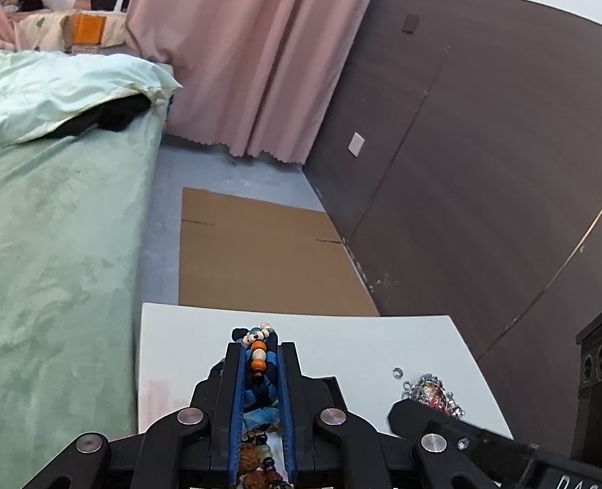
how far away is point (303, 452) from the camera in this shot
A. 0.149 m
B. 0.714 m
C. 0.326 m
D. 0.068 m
D. 0.068 m
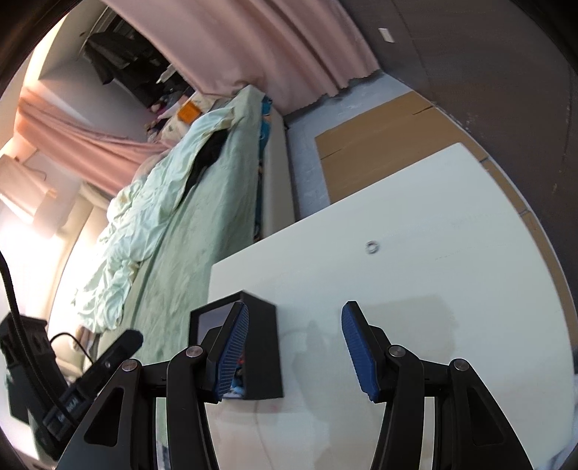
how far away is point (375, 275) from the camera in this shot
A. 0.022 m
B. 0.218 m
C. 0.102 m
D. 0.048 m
B. 0.218 m
